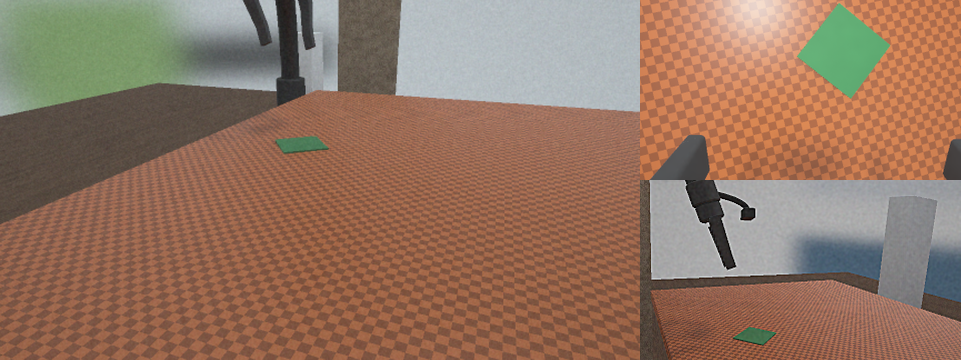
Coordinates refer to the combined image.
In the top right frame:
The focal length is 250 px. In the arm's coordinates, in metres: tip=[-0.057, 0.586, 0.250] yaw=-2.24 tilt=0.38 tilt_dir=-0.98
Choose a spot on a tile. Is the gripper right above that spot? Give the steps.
Tile: pixel (844, 50)
Where the gripper would land: (798, 105)
Gap right in the picture ≈ 0.049 m
Gap up in the picture ≈ 0.060 m
Picture right, in the arm's axes = (cos(yaw), sin(yaw)) = (cos(-2.24), sin(-2.24)) = (-0.620, -0.784)
Picture up, in the arm's axes = (-sin(yaw), cos(yaw)) = (0.784, -0.620)
Move = gap right × picture right + gap up × picture up = 0.049 × (-0.620, -0.784) + 0.060 × (0.784, -0.620) = (0.017, -0.076) m
New position = tip + move = (-0.057, 0.586) + (0.017, -0.076) = (-0.040, 0.510) m
Length of the move = √(0.017² + (-0.076)²) = 0.078 m
Lined up (within 0.02 m)? 0.078 ≥ 0.02, so no
